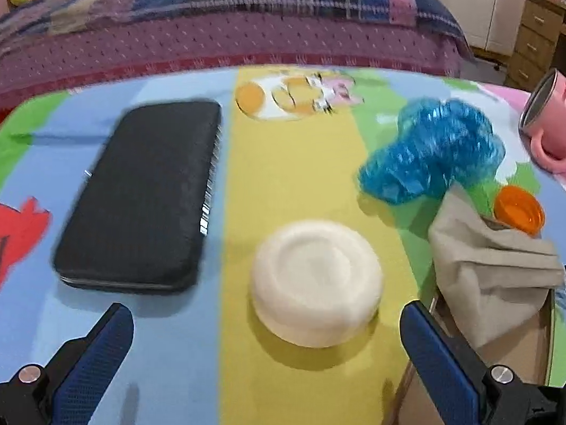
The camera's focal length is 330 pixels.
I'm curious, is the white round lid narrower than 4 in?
yes
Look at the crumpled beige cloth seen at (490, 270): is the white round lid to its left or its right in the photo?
left
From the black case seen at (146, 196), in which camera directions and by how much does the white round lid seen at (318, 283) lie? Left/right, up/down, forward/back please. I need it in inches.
right 3.4 in; down 1.5 in; back 1.6 in
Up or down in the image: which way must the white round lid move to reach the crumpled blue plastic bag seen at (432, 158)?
up
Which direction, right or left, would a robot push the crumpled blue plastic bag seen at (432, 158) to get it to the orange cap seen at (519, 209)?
right
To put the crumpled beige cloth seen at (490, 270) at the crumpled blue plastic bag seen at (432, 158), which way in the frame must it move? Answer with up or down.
up
